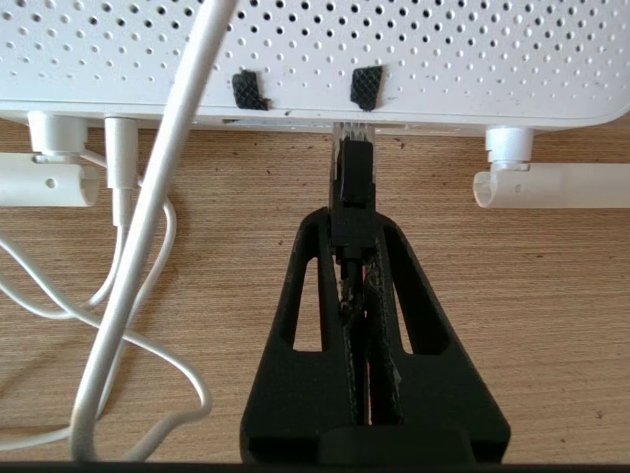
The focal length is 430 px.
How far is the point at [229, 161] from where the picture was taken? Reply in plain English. Looks like 5.8 inches.
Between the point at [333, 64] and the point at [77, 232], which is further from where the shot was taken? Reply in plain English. That's the point at [77, 232].
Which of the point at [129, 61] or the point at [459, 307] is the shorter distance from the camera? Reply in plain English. The point at [129, 61], by the look of it.
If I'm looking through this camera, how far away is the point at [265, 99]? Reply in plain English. Roughly 4.3 inches.
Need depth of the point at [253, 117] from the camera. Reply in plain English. It's 4.5 inches away.
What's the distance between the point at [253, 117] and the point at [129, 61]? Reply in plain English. About 1.3 inches apart.
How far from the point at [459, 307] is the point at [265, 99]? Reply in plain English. Around 4.4 inches.
